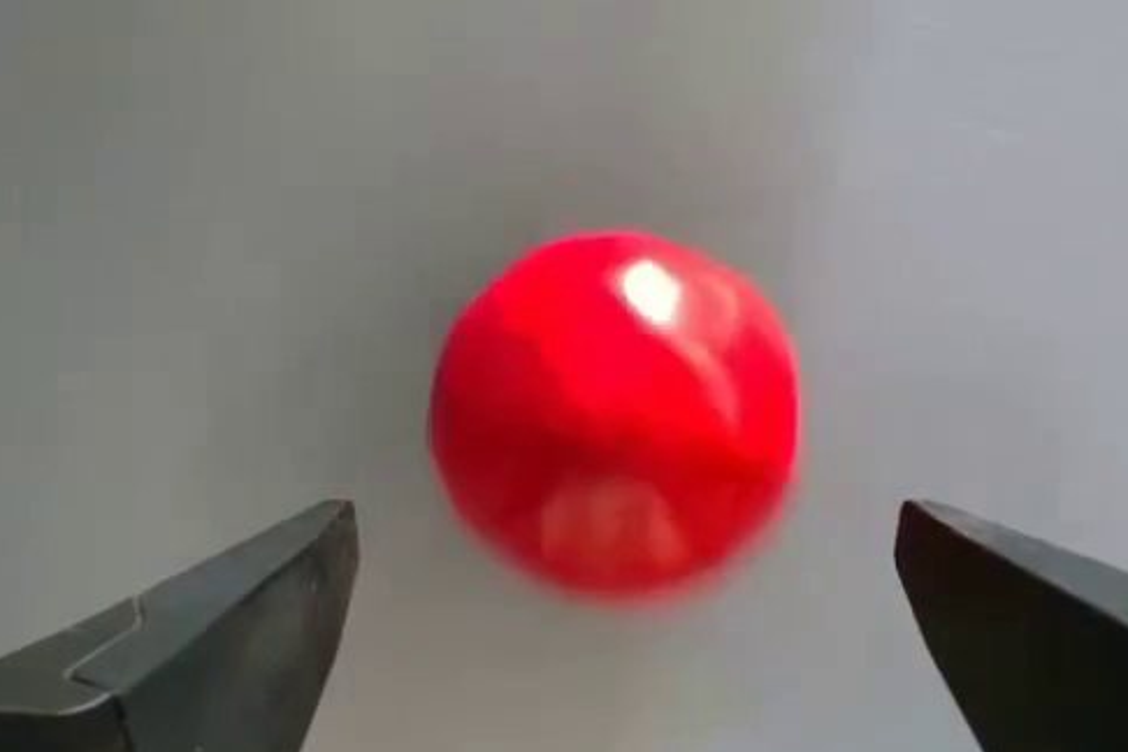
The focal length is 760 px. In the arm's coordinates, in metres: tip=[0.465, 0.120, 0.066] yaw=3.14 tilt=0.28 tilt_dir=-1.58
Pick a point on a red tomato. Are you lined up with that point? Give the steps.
Red tomato: pixel (616, 405)
Spot straight below the gripper: (632, 498)
Gap right in the picture ≈ -0.003 m
Gap up in the picture ≈ 0.018 m
Picture right, in the arm's axes = (cos(yaw), sin(yaw)) = (cos(3.14), sin(3.14)) = (-1.000, 0.002)
Picture up, in the arm's axes = (-sin(yaw), cos(yaw)) = (-0.002, -1.000)
Move = gap right · picture right + gap up · picture up = -0.003 · (-1.000, 0.002) + 0.018 · (-0.002, -1.000) = (0.003, -0.018) m
Goal = tip + move = (0.465, 0.120) + (0.003, -0.018) = (0.468, 0.102) m
Distance to move = √(0.003² + (-0.018)²) = 0.018 m
Lined up (within 0.02 m)? 0.018 < 0.02, so yes
